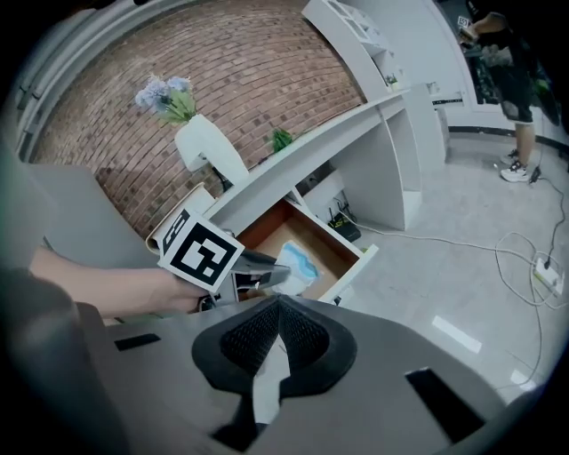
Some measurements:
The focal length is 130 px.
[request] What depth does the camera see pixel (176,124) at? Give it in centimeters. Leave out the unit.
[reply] 53.1
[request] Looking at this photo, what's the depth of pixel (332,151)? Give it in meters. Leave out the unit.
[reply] 0.358
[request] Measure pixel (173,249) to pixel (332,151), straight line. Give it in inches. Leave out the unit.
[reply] 17.1
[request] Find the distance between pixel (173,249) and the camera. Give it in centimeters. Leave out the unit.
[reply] 10.4
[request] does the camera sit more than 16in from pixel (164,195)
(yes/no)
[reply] yes
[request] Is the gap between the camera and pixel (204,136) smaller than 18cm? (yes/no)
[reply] no
